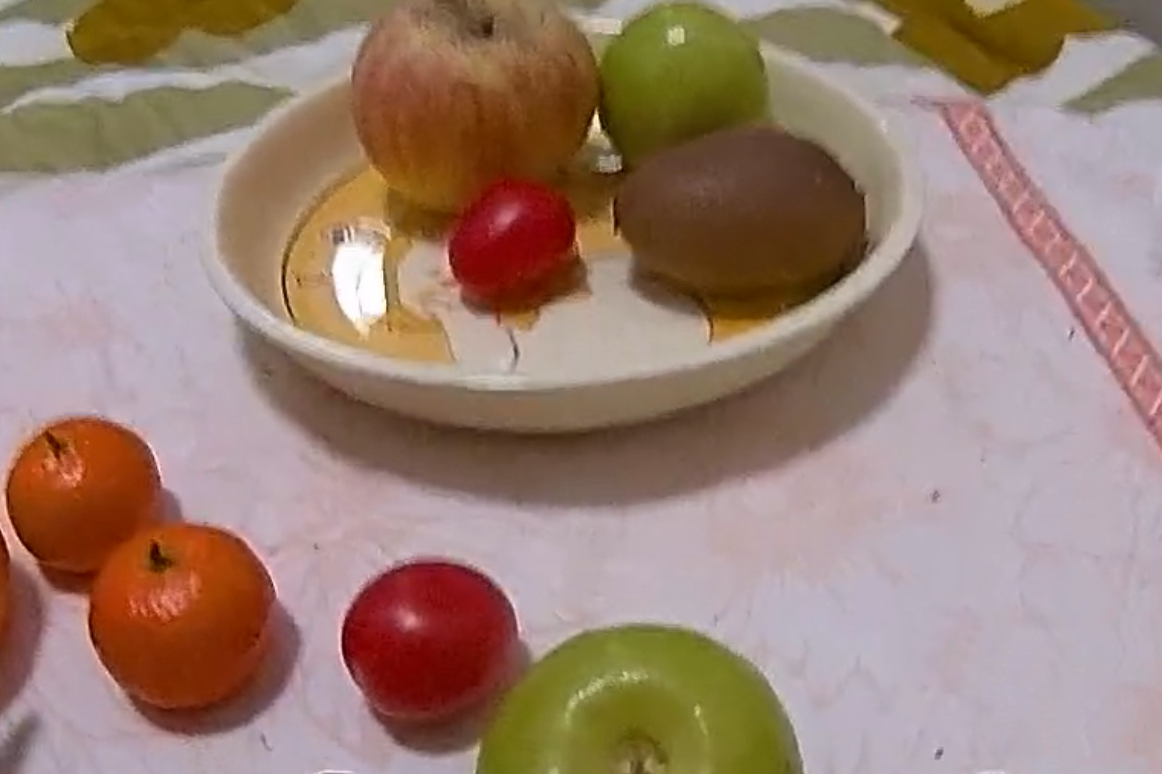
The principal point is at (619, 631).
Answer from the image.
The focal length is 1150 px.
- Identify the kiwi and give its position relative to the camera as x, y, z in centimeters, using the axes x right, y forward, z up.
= (2.6, 28.1, 8.0)
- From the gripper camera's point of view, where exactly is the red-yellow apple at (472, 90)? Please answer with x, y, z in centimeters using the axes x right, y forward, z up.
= (-4.7, 28.6, 11.5)
